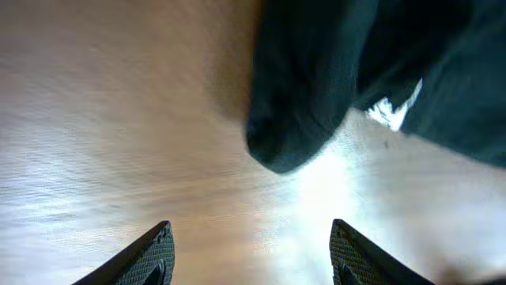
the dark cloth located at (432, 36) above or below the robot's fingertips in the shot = above
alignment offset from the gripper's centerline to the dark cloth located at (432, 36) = 10.0 cm to the right and 6.3 cm up
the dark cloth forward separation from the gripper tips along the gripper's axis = 8.3 cm
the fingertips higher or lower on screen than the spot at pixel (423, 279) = higher
